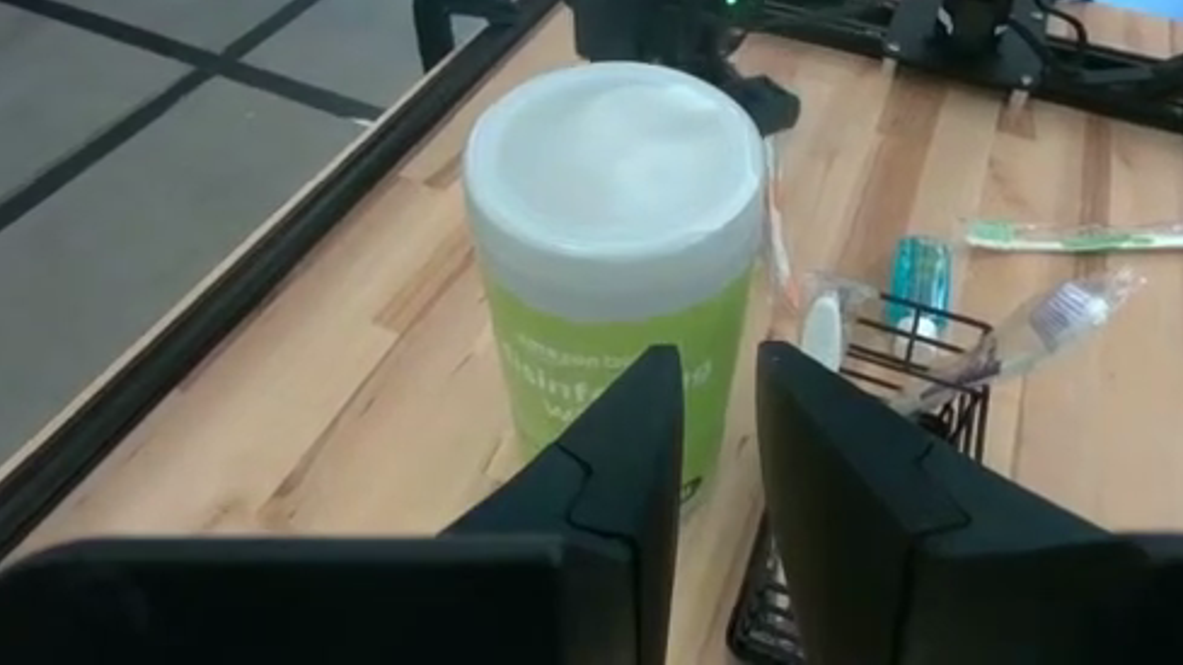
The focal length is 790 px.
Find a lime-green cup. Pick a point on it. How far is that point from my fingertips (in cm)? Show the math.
Where the fingertips would meet: at (726, 374), depth ≈ 11.0 cm
Lime-green cup: at (610, 279), depth ≈ 24.3 cm
Forward = object depth - fingertip depth = 24.3 - 11.0 = 13.3 cm
Right of the fingertips ≈ -2.3 cm
Down from the fingertips ≈ -0.6 cm
Straight-line distance = sqrt(forward^2 + right^2 + down^2) = sqrt(13.3^2 + (-2.3)^2 + (-0.6)^2) = 13.5 cm
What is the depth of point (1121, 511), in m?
0.404
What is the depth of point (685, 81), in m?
0.297
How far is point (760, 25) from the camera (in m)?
0.712
